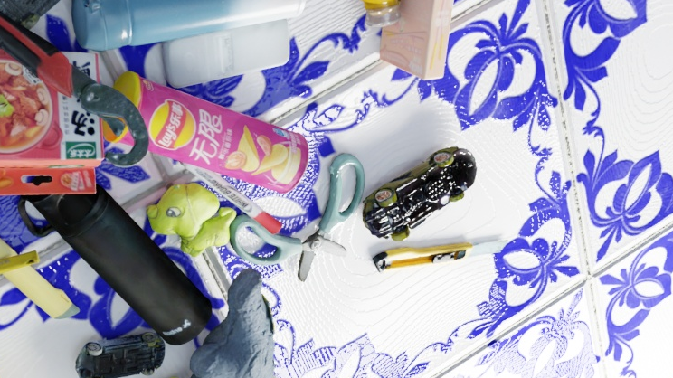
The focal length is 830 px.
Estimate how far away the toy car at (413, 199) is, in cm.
100.9
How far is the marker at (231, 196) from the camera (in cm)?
90.7
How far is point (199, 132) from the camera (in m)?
0.811
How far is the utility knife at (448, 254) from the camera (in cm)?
108.7
